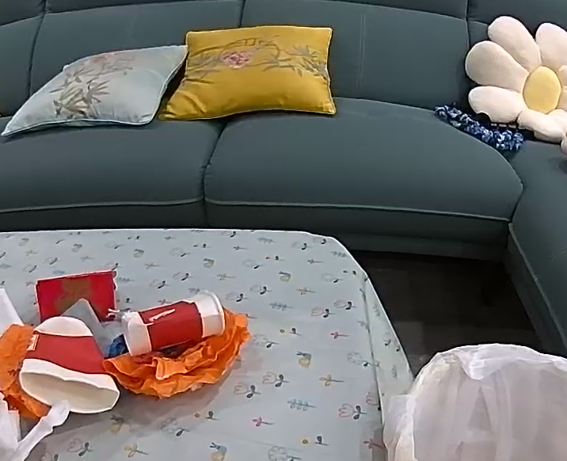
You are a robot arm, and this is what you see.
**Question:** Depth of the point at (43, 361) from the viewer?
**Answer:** 14.4 in.

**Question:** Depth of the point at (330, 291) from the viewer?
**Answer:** 21.9 in.

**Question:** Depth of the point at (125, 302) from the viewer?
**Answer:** 21.1 in.

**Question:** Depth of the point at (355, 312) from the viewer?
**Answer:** 20.7 in.

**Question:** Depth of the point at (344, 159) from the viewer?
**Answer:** 40.9 in.

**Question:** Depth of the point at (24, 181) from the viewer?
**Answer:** 40.8 in.

